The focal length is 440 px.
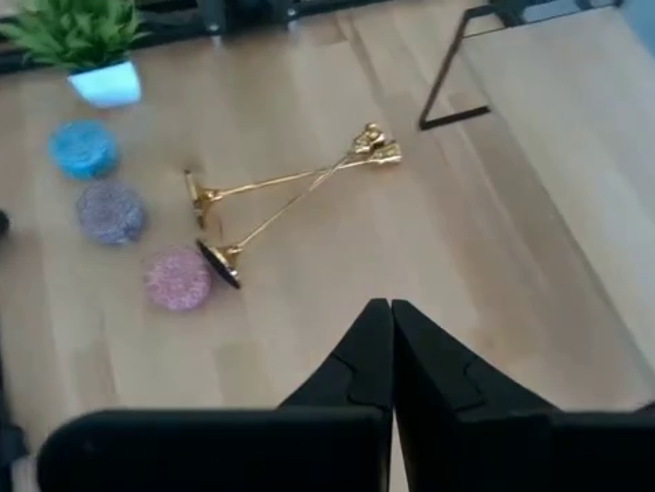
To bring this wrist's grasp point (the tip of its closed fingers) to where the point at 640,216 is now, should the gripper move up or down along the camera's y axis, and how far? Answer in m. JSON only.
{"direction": "up", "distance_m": 0.043}

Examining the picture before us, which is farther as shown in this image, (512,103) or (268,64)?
(268,64)

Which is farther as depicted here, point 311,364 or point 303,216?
point 303,216

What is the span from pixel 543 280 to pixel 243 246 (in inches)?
13.61

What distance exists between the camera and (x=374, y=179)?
0.54 meters

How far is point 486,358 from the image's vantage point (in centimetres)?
46.5

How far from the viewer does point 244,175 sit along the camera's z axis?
0.53 metres

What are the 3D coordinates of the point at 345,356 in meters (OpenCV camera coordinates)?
(0.003, 0.018, 0.075)

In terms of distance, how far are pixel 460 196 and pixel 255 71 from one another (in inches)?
12.36

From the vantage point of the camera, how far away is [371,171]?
1.779 ft

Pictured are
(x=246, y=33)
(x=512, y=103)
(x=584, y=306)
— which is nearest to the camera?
(x=512, y=103)

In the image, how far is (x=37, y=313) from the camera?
18.22 inches

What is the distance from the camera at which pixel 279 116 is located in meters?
0.57

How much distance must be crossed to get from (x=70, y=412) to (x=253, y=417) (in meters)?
0.48

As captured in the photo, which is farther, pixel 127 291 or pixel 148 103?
pixel 148 103

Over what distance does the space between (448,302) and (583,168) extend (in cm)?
19.2

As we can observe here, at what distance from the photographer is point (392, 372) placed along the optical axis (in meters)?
0.07

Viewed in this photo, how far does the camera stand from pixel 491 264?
0.51m

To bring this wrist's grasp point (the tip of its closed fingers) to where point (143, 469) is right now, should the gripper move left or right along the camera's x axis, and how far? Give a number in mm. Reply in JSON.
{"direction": "left", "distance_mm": 31}

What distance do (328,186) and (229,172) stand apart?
11.7 centimetres

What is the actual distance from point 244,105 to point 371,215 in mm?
218

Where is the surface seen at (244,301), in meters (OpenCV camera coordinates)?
(-0.087, 0.058, 0.475)

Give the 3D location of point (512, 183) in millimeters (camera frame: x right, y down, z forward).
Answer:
(234, -78, 547)

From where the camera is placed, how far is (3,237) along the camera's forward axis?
49.1 centimetres

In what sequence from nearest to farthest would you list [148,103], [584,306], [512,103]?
[512,103] → [584,306] → [148,103]

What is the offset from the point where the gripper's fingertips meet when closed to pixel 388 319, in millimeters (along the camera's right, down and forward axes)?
(-4, -3, -17)

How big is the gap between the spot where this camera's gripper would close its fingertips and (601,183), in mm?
364
